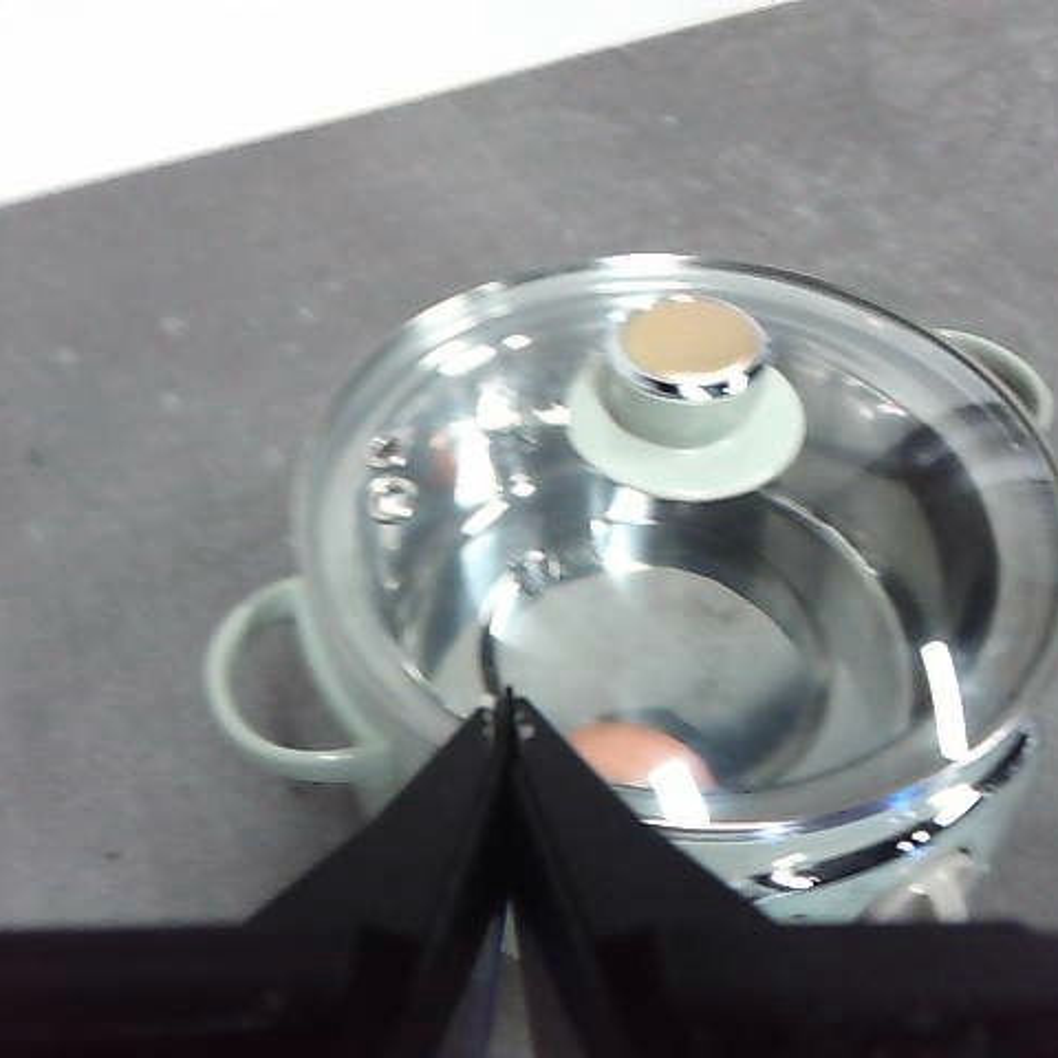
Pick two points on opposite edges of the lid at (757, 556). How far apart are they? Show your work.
Real span ~ 23.9 cm
Edge pixels: (336, 406), (1048, 661)
Span in the image = sqrt((1048 - 336)**2 + (661 - 406)**2) = 756 px
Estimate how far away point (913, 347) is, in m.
0.36
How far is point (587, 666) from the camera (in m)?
0.40
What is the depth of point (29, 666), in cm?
46.3
